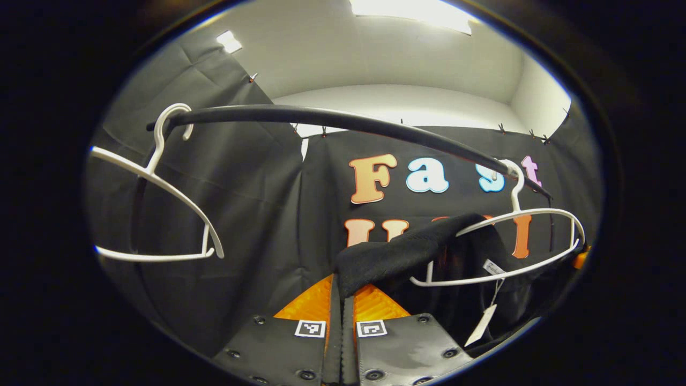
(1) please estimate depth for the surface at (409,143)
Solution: 90.3 cm.
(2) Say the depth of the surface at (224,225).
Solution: Maybe 51.2 cm.
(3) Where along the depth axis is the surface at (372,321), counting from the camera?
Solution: That's 6.6 cm.
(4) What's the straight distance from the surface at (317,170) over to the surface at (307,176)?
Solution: Best guess: 7.1 cm.
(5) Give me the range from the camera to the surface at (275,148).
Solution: Estimated at 85.5 cm.
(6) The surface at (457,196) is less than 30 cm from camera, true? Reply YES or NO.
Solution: NO
